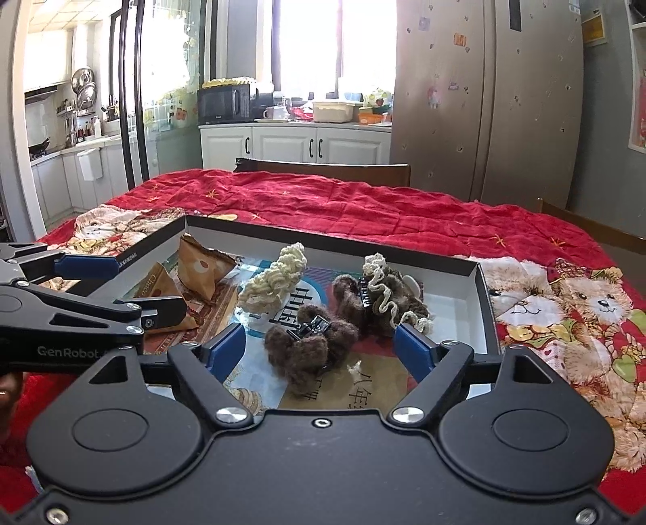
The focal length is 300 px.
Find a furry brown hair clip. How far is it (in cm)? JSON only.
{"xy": [313, 349], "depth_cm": 16.2}
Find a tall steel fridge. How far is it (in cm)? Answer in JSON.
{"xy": [489, 80], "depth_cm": 97.7}
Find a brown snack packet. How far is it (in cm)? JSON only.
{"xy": [202, 267], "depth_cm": 23.6}
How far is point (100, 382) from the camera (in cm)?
6.0
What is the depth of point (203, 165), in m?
2.070
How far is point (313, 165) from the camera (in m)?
0.780
